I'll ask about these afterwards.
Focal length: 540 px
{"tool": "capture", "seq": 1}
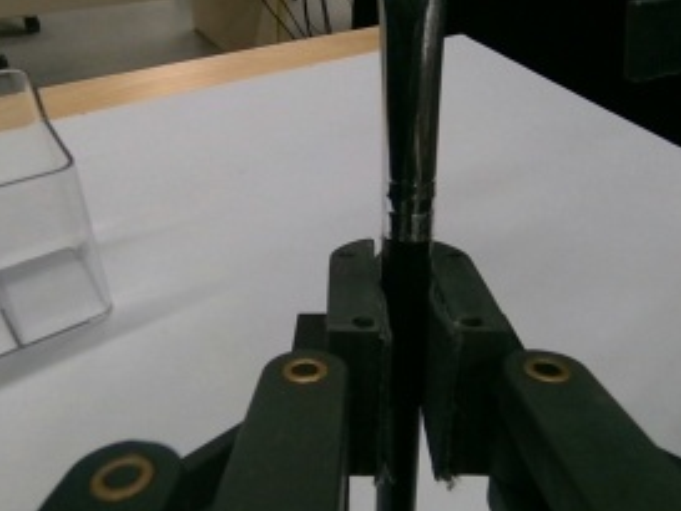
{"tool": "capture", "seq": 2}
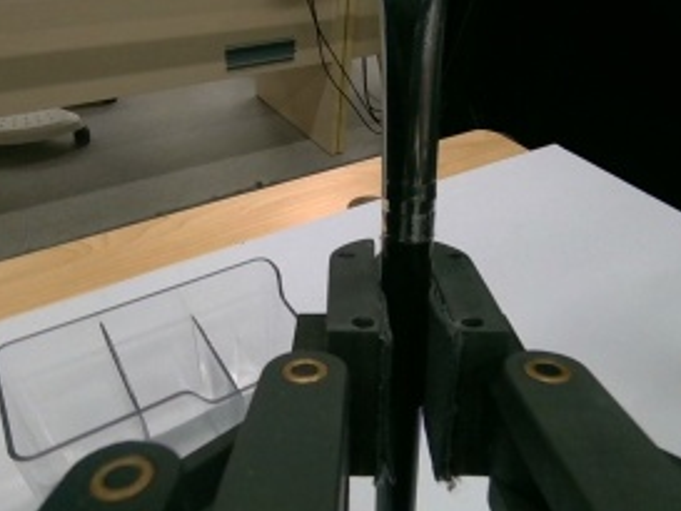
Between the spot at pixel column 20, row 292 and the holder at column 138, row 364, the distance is 22.0 cm.
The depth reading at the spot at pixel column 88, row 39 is 123.7 cm.
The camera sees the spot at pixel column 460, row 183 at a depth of 54.9 cm.
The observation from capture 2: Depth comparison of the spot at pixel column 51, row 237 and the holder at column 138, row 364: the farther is the spot at pixel column 51, row 237.
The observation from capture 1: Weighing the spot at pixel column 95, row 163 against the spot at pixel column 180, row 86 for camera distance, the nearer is the spot at pixel column 95, row 163.
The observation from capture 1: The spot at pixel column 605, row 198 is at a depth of 37.7 cm.
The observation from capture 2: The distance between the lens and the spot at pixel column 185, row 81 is 143.7 cm.
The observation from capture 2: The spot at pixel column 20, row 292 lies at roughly 41.5 cm from the camera.
